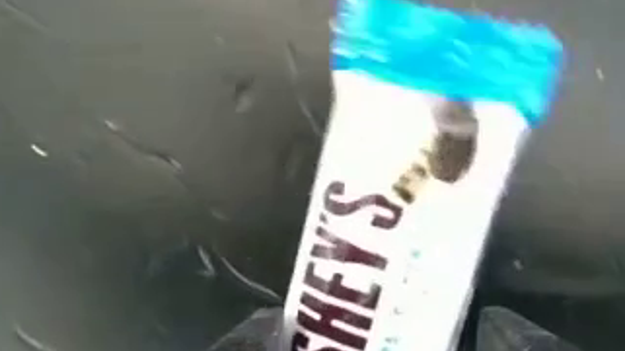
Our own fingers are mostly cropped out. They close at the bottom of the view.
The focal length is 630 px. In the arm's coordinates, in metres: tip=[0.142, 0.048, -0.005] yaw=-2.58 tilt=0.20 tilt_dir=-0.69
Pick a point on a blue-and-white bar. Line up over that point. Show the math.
Blue-and-white bar: pixel (398, 273)
Where the gripper would land: (389, 337)
Gap right in the picture ≈ 0.001 m
Gap up in the picture ≈ 0.013 m
Picture right, in the arm's axes = (cos(yaw), sin(yaw)) = (cos(-2.58), sin(-2.58)) = (-0.846, -0.533)
Picture up, in the arm's axes = (-sin(yaw), cos(yaw)) = (0.533, -0.846)
Move = gap right × picture right + gap up × picture up = 0.001 × (-0.846, -0.533) + 0.013 × (0.533, -0.846) = (0.006, -0.012) m
Goal = tip + move = (0.142, 0.048) + (0.006, -0.012) = (0.148, 0.036) m
Distance to move = √(0.006² + (-0.012)²) = 0.013 m
Lined up to begin with (within 0.02 m)? 0.013 < 0.02, so yes
